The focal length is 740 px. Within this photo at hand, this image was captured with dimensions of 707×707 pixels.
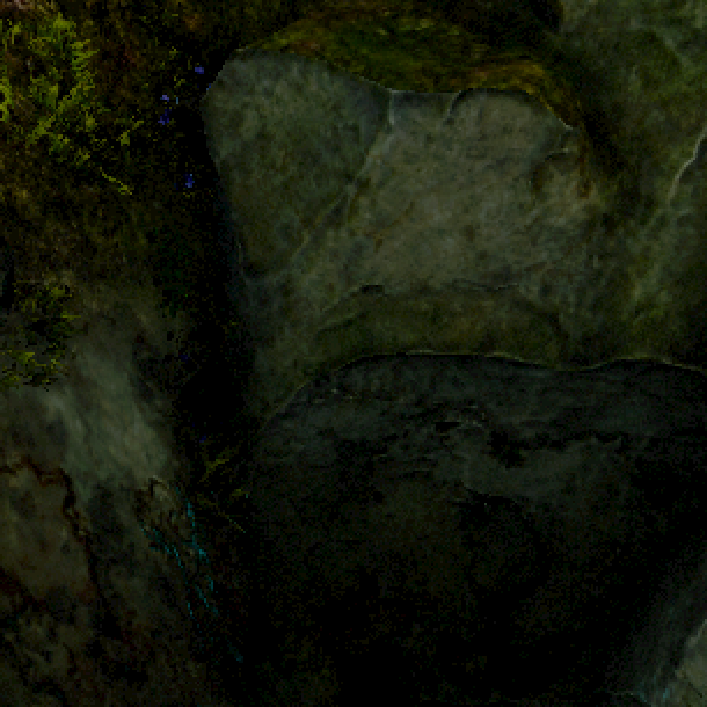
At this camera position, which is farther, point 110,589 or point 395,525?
point 395,525

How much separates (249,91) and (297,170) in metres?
0.89

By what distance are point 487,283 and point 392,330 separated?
930 millimetres

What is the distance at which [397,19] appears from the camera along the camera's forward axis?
7.16 meters

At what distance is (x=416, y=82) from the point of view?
6.09 m

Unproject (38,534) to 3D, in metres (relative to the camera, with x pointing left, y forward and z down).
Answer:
(2.73, 6.04, 1.55)

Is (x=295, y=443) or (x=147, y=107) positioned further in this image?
(x=295, y=443)

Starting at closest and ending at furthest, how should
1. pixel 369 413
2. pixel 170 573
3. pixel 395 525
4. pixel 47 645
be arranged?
1. pixel 47 645
2. pixel 170 573
3. pixel 369 413
4. pixel 395 525

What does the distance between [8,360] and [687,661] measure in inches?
249

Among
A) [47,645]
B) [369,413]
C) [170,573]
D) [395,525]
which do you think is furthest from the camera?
[395,525]

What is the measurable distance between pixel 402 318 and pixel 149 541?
3170 millimetres

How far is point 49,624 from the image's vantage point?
630cm

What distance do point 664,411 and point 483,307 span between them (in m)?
1.95

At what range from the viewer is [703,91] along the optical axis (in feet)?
20.6

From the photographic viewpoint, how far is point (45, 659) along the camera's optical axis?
632 centimetres

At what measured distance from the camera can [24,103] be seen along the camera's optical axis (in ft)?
19.2

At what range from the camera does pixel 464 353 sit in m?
7.08

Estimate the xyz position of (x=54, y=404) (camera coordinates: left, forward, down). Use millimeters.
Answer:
(2557, 5956, 431)

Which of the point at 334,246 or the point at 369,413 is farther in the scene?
the point at 369,413

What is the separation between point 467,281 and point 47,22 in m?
4.24

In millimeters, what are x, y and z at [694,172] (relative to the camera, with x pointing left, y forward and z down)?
(-2582, 6358, -1436)

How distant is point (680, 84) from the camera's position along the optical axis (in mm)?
6361

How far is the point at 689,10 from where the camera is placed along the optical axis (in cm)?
632
